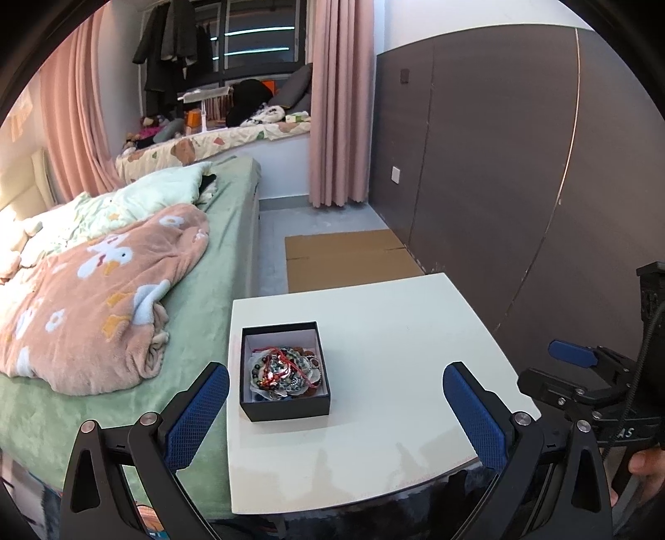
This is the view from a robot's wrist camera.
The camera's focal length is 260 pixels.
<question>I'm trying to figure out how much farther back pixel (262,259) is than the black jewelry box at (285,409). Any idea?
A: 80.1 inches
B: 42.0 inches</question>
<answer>B</answer>
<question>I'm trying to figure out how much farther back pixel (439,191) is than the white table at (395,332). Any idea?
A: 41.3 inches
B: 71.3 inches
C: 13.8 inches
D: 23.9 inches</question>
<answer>D</answer>
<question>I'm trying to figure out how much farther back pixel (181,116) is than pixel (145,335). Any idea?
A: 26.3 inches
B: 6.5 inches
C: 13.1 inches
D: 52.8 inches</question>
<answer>D</answer>
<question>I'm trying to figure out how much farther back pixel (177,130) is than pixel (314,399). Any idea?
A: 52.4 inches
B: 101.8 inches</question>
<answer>A</answer>
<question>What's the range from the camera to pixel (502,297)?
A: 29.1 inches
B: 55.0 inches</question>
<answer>A</answer>
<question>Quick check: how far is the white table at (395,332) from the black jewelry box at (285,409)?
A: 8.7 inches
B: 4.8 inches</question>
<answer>A</answer>
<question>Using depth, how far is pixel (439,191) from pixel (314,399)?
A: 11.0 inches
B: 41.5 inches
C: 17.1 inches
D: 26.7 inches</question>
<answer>B</answer>
